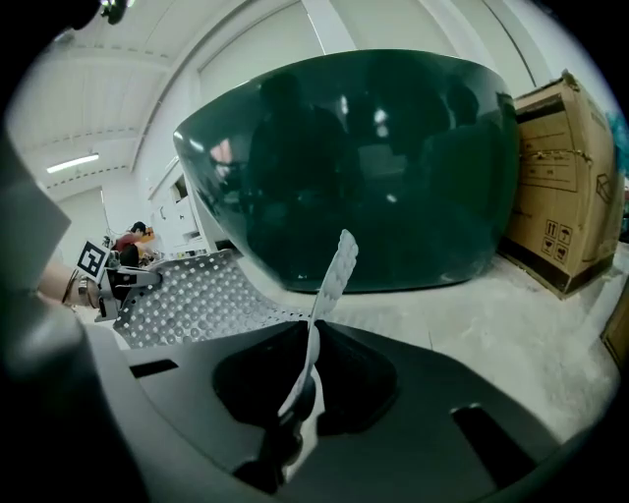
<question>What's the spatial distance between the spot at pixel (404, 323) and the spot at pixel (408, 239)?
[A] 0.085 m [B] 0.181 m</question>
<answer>[B]</answer>
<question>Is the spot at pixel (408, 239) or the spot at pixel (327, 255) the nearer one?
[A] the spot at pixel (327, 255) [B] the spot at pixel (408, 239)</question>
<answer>[B]</answer>
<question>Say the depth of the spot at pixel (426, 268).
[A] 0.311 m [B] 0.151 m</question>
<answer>[A]</answer>
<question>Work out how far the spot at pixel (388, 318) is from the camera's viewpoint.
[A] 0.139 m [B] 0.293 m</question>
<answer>[B]</answer>
